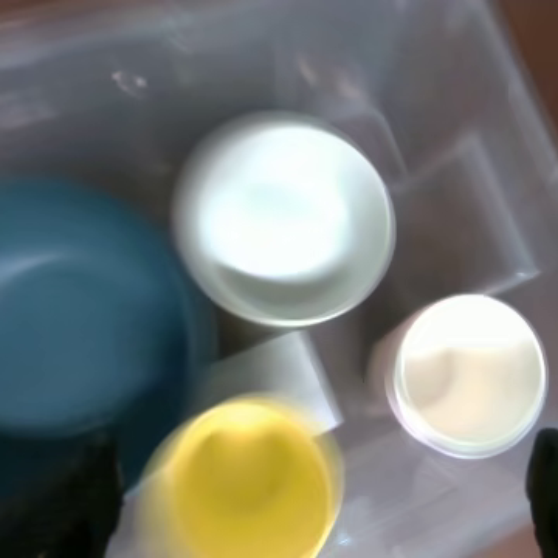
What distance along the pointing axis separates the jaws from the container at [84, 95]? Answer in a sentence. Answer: In the gripper's forward direction, the gap from the tips to the container at [84, 95] measures 203mm.
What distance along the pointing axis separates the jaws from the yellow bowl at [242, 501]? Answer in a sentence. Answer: In the gripper's forward direction, the gap from the tips to the yellow bowl at [242, 501] measures 84mm.
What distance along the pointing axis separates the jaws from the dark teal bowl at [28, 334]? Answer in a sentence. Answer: In the gripper's forward direction, the gap from the tips to the dark teal bowl at [28, 334] measures 178mm.
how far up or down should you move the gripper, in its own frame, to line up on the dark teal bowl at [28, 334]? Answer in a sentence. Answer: The TCP, moving up or down in gripper coordinates to center on the dark teal bowl at [28, 334], needs to go 85mm down.
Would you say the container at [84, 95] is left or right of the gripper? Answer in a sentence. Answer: Compared with the jaws, the container at [84, 95] is off to the left.
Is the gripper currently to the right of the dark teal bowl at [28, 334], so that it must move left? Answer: Yes
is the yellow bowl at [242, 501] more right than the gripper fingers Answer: No
